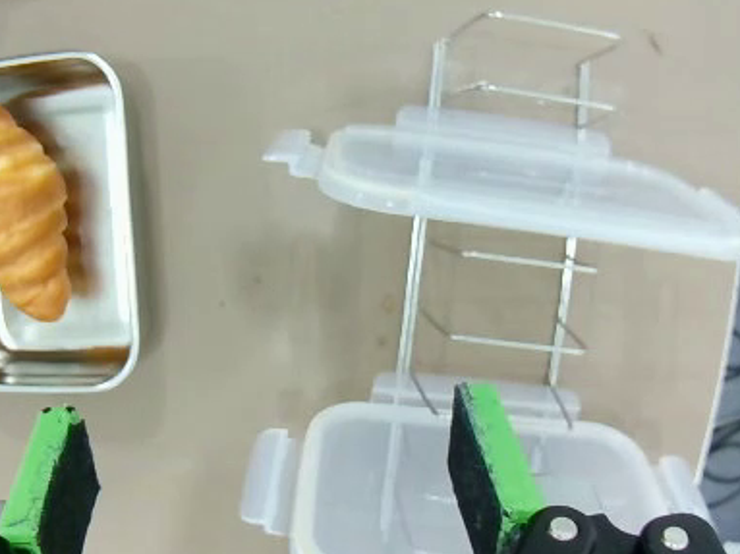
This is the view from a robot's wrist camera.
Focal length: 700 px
Looking at this photo, would you say the tub at (x=101, y=224) is nearer to the camera than the croissant at (x=0, y=197)? Write 1 for yes and 0 for no.
Answer: 0
What depth does the camera see the rack at (x=507, y=307) at? In centimetres, please.
Answer: 41.4cm
Compute the depth of the surface at (x=167, y=209) in camera coordinates. In centimetres, please.
Answer: 40.5cm
Say how far the croissant at (x=0, y=197) is from the surface at (x=167, y=209). In centimetres, please.
Answer: 10.0cm
distance from camera to the surface at (x=725, y=126)? In centimetres, please.
Answer: 40.8cm
camera to the surface at (x=196, y=458) longer than camera to the surface at (x=686, y=497)? Write 1 for yes and 0 for no.
Answer: 1
Tell me how far into the scene the surface at (x=105, y=215) sits, measured from the camera. In centimetres, please.
Answer: 40.4cm
